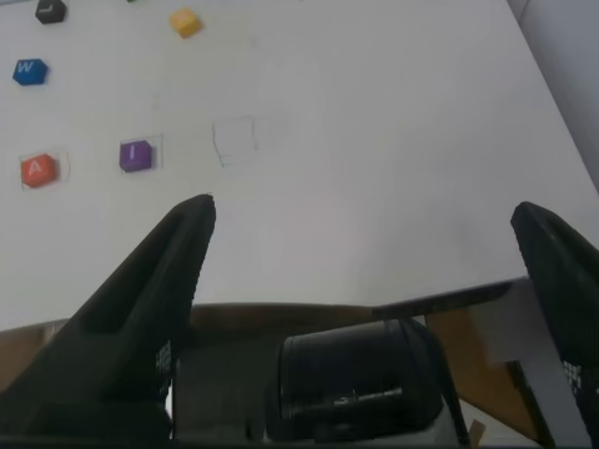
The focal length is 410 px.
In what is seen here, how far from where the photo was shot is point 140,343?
0.08 meters

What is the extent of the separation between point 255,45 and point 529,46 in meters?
0.34

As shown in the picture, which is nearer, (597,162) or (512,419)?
(597,162)

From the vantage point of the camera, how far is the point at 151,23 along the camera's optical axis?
0.56 m

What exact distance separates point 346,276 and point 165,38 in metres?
0.40

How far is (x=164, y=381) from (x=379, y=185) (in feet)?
1.19

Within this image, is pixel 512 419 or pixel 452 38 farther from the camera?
pixel 512 419

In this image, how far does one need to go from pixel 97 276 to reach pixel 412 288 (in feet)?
1.05

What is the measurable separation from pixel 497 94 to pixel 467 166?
0.333 feet

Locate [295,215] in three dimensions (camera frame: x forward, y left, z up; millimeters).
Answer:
(426, 4, 10)

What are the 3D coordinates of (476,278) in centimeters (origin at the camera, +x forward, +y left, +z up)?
(37.2, -16.8, -5.2)

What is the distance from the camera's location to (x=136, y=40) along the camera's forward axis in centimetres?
55.2

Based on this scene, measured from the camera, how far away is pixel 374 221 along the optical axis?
1.343ft

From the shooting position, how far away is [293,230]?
42.0cm

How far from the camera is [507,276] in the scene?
36.8 cm

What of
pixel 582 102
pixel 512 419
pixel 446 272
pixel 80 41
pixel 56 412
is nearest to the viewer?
pixel 56 412

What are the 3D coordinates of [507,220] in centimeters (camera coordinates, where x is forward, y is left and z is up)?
(38.8, -20.7, 0.4)

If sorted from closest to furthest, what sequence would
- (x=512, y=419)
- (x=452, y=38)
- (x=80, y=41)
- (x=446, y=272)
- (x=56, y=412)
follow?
1. (x=56, y=412)
2. (x=446, y=272)
3. (x=452, y=38)
4. (x=80, y=41)
5. (x=512, y=419)

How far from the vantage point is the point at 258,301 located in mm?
397

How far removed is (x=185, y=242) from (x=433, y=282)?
12.59 inches

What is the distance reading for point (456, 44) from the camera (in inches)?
18.73

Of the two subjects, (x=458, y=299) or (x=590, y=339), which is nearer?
(x=590, y=339)

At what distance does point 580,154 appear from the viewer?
1.351 feet
